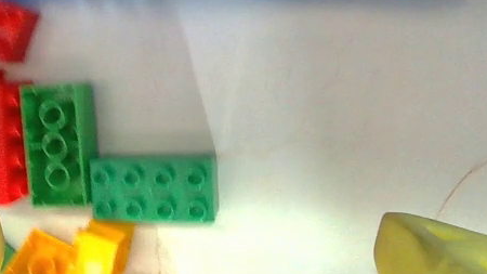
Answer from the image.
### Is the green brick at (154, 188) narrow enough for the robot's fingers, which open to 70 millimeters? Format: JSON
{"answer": true}

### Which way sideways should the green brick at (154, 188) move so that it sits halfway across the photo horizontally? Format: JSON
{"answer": "right"}

